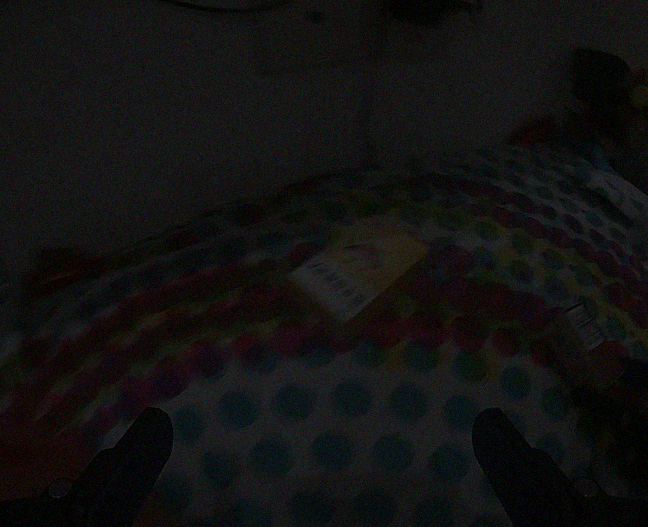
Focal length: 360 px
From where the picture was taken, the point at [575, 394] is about 0.186 metres away.
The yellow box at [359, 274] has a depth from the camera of 0.225 metres.
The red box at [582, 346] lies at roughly 0.186 metres from the camera.
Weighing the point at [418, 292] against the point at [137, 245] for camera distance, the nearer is the point at [418, 292].
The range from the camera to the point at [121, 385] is 0.206 metres.
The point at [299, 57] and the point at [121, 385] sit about 0.272 metres from each other.
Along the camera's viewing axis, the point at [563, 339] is 0.202 metres out.
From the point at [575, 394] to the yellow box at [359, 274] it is 0.171 metres.
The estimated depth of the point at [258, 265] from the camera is 0.272 metres.
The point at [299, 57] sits 0.244 metres from the camera.
